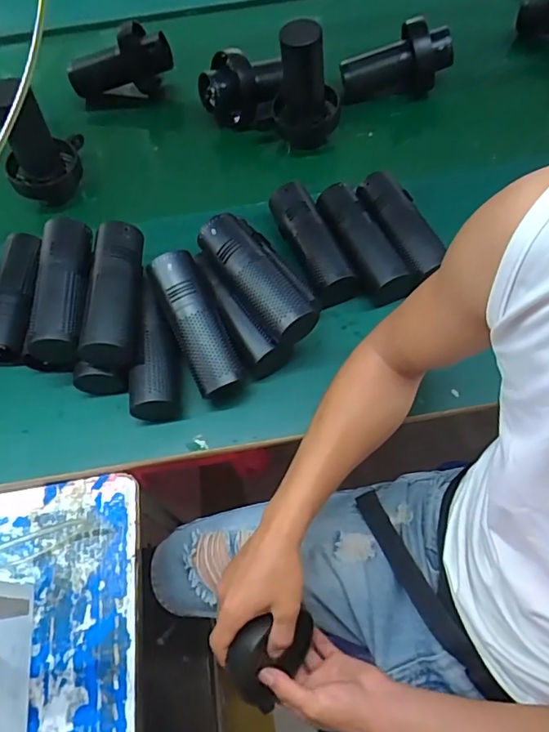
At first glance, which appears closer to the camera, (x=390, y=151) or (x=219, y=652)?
(x=219, y=652)

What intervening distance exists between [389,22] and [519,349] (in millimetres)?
921

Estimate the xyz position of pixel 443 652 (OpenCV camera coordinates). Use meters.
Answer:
(0.163, 0.277, 0.503)

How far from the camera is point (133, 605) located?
0.518 m

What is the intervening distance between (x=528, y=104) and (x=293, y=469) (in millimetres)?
672

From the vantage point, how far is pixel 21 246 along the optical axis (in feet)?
2.123

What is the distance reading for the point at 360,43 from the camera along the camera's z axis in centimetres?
100.4

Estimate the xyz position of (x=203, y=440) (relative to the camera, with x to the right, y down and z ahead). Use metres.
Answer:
(-0.079, 0.083, 0.577)

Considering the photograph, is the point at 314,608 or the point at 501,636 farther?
the point at 314,608

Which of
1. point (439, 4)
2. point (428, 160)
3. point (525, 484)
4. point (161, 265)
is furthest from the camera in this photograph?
point (439, 4)

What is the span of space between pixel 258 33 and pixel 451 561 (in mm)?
976

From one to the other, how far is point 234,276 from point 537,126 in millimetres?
539

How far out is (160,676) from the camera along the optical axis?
803 millimetres

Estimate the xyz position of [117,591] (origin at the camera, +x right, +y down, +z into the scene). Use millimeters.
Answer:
(-158, 227, 523)

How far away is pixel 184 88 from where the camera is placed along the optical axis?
1011mm

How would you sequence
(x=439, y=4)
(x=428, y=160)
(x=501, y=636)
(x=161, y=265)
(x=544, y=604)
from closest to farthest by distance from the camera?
(x=544, y=604), (x=501, y=636), (x=161, y=265), (x=428, y=160), (x=439, y=4)

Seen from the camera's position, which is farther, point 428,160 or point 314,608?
point 428,160

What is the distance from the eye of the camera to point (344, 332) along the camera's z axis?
0.630 m

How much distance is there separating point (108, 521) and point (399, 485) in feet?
1.107

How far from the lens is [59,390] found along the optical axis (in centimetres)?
61.4

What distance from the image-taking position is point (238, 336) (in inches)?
23.98

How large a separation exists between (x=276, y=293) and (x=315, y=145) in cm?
33.6

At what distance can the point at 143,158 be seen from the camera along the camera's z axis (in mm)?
838
